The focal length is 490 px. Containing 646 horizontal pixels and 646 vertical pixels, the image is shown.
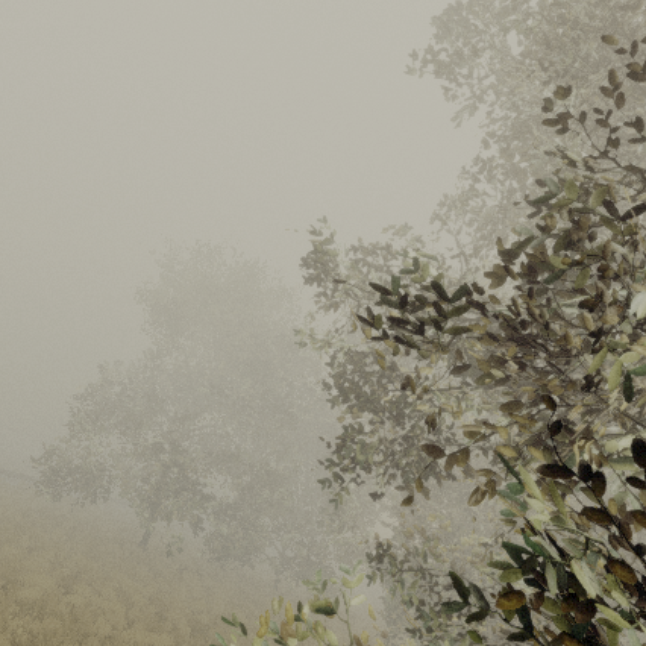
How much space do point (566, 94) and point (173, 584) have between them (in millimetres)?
21795

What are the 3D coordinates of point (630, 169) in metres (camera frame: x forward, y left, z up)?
(3.13, -1.87, 0.97)

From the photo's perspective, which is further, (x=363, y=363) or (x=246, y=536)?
(x=246, y=536)

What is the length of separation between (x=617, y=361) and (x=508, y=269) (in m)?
0.82

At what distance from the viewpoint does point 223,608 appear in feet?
62.4

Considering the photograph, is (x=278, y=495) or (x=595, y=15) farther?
(x=278, y=495)

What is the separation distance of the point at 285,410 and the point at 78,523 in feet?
38.3

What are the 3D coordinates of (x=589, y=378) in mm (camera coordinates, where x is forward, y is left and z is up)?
(2602, -1300, -252)

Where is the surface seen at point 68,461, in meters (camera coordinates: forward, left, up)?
(24.91, 13.36, -7.11)

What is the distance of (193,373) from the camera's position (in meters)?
29.9

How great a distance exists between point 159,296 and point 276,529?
1448 centimetres

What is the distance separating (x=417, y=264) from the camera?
3976 mm

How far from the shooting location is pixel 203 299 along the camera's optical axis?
25.7 m

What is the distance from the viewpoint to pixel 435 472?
7.85 metres

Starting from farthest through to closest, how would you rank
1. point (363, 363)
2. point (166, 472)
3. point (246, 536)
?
point (246, 536)
point (166, 472)
point (363, 363)

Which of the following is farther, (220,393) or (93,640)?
(220,393)

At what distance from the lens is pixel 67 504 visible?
32351 mm

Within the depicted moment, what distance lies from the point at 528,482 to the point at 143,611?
15.4 meters

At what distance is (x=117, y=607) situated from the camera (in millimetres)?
12933

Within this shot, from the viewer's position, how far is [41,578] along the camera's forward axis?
13057mm

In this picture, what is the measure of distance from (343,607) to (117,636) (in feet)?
83.3

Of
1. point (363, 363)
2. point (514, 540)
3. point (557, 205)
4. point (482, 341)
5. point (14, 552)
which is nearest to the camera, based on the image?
point (557, 205)

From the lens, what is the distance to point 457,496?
733 inches
